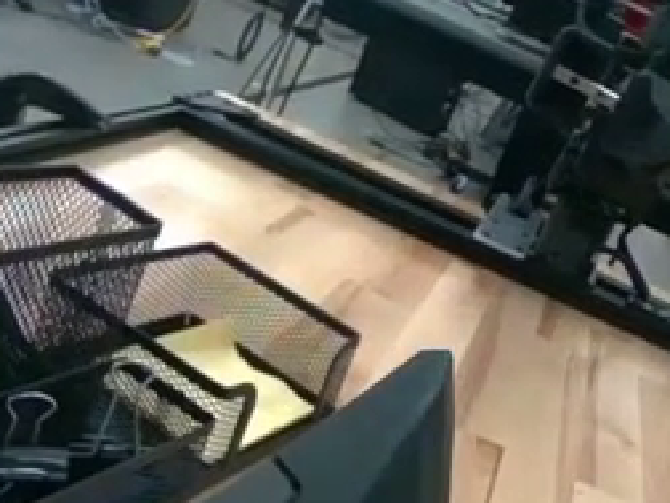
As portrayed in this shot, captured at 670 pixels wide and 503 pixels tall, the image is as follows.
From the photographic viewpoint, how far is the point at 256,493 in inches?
2.80

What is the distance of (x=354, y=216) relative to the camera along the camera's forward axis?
0.645 metres

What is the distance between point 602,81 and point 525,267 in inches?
6.04

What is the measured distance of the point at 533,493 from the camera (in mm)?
397

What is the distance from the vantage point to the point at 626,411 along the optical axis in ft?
1.618

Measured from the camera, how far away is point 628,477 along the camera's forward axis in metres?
0.432

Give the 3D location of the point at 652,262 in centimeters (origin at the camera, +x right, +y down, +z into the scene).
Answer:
(26.5, 0.9, 68.7)

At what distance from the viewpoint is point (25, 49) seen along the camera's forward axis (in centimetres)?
295.5

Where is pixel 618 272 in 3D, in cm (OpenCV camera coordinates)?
(23.2, 1.8, 68.0)

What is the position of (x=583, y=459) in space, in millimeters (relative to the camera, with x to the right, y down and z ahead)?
(128, 108, 433)

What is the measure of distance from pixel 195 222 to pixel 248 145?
151 millimetres

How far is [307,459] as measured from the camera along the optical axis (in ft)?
0.251

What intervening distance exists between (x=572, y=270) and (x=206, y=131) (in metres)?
0.300

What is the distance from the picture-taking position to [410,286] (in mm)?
551

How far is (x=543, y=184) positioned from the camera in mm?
701
